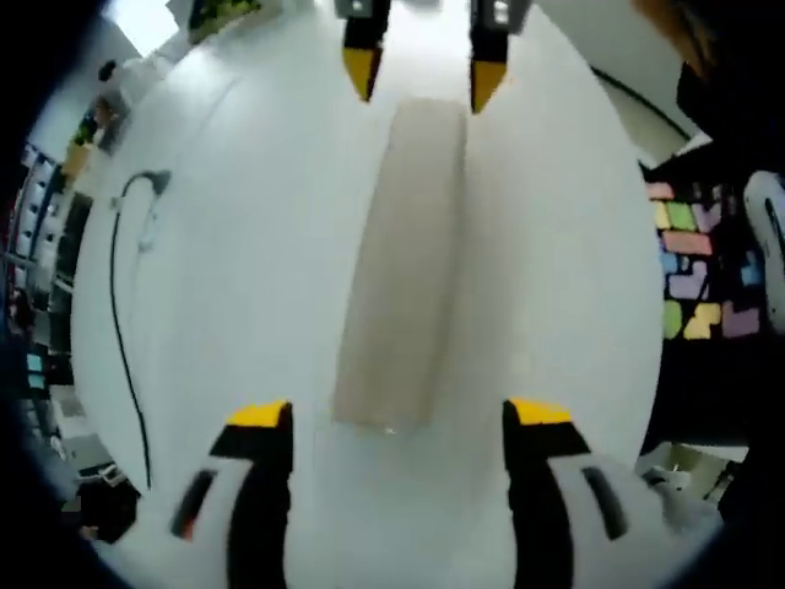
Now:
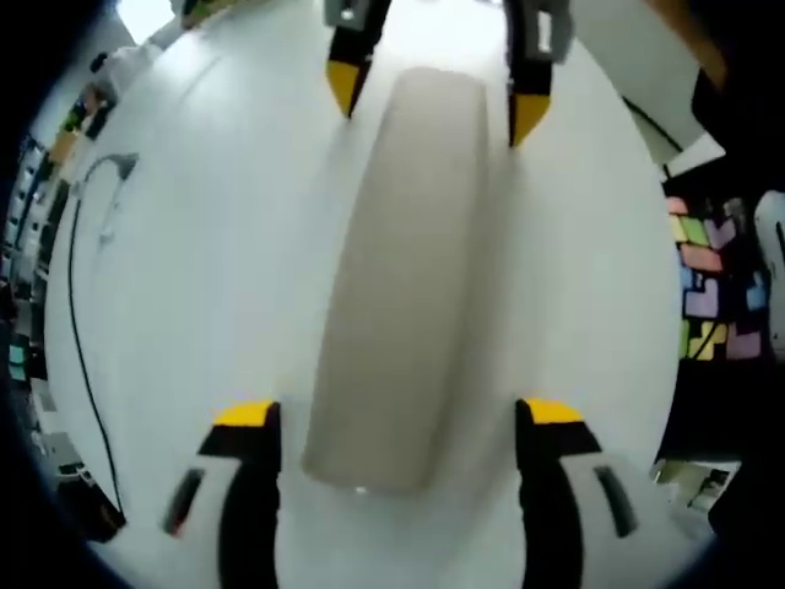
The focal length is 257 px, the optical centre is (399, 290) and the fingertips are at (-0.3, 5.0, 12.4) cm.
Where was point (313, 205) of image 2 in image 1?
[334, 211]
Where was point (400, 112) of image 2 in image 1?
[400, 136]
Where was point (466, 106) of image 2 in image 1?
[452, 129]
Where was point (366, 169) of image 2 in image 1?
[377, 179]
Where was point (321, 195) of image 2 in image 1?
[341, 202]
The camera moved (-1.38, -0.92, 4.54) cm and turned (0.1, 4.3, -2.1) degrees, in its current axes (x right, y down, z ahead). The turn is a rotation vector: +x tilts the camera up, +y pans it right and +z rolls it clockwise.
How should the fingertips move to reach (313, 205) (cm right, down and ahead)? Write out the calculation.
Match in image 1: (334, 211)
Lens distortion: small
Without the rotation = (334, 211) rotated by (-0.1, -4.3, 2.1) degrees = (316, 207)
Shift in x = 316 − 313 = 3 px, too small to triangulate
Depth by eye ≈ 13.0 cm
Right of the camera ≈ -4.7 cm
Down from the camera ≈ -4.7 cm
From the fingertips = (right, down, depth) − fingertips = (-4.7, -4.7, 13.0) − (-0.3, 5.0, 12.4) = (-4.4, -9.7, 0.6) cm
Between the fingers? no
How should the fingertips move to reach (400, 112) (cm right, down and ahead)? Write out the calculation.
Match in image 1: (400, 136)
Lens distortion: too large to triangulate
Depth by eye ≈ 13.8 cm
Right of the camera ≈ 0.1 cm
Down from the camera ≈ -11.6 cm
From the fingertips = (right, down, depth) − fingertips = (0.1, -11.6, 13.8) − (-0.3, 5.0, 12.4) = (0.4, -16.6, 1.4) cm
Between the fingers? no
